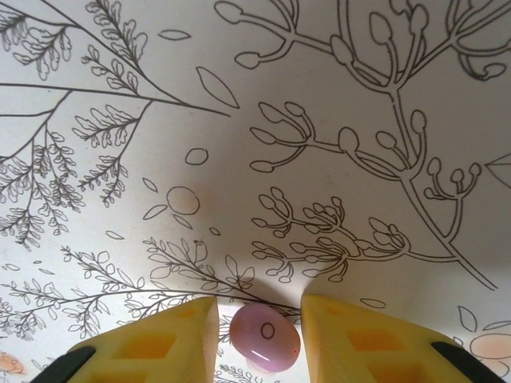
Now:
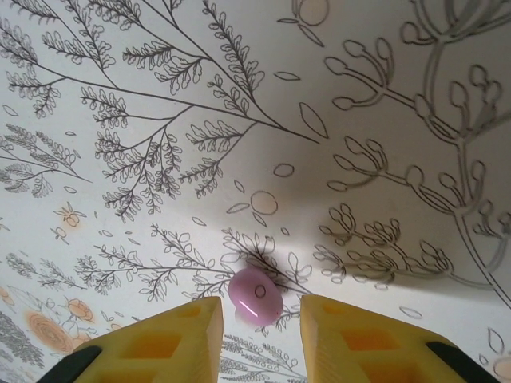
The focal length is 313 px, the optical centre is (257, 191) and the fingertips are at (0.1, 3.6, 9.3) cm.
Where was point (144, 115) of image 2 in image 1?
[15, 112]
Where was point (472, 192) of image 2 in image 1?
[416, 150]
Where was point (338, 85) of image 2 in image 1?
[237, 38]
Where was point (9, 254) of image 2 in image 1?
out of view
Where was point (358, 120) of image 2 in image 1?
[269, 80]
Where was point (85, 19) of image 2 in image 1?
out of view
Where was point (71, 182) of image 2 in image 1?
out of view
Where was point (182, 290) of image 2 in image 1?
[116, 320]
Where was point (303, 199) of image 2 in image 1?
[227, 189]
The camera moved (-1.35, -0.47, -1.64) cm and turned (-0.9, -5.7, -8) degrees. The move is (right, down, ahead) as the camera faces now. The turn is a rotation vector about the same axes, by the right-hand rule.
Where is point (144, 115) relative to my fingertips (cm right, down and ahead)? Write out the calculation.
Match in image 1: (15, 112)
Lens distortion: small
Corrected for the turn = (15, 112) rotated by (0.9, 5.7, 8) degrees = (73, 83)
Parallax in x = 73 − 144 = -71 px
Pixels from centre = 73 − 257 = -184 px
Depth = (focal length × move right − pixels from centre × move ahead) ÷ parallax = (313 × (-1.35) − (-184) × (-1.64)) ÷ (-71) = (-422.55 − 301.76) ÷ (-71) = -724.31 ÷ (-71) = 10.2 cm
Right of the camera = (x − centre x) × depth ÷ focal length = (144 − 257) × 10.2 ÷ 313 = -3.7 cm
Down from the camera = (y − centre y) × depth ÷ focal length = (115 − 191) × 10.2 ÷ 313 = -2.5 cm
From the fingertips = (right, down, depth) − fingertips = (-3.7, -2.5, 10.2) − (0.1, 3.6, 9.3) = (-3.8, -6.1, 0.9) cm
Is that point where the fingertips would close? no
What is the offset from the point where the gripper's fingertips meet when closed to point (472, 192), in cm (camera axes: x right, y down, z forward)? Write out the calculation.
Match in image 1: (416, 150)
Lens distortion: small
Corrected for the turn = (416, 150) rotated by (0.9, 5.7, 8) degrees = (463, 169)
Parallax in y = 169 − 192 = -23 px
Pixels from centre = 169 − 191 = -22 px
Depth = (focal length × move down − pixels from centre × move ahead) ÷ parallax = (313 × (-0.47) − (-22) × (-1.64)) ÷ (-23) = (-147.11 − 36.08) ÷ (-23) = -183.19 ÷ (-23) = 8.0 cm
Right of the camera = (x − centre x) × depth ÷ focal length = (472 − 257) × 8.0 ÷ 313 = 5.5 cm
Down from the camera = (y − centre y) × depth ÷ focal length = (192 − 191) × 8.0 ÷ 313 = 0.0 cm
From the fingertips = (right, down, depth) − fingertips = (5.5, 0.0, 8.0) − (0.1, 3.6, 9.3) = (5.4, -3.6, -1.3) cm
Is that point where the fingertips would close? no
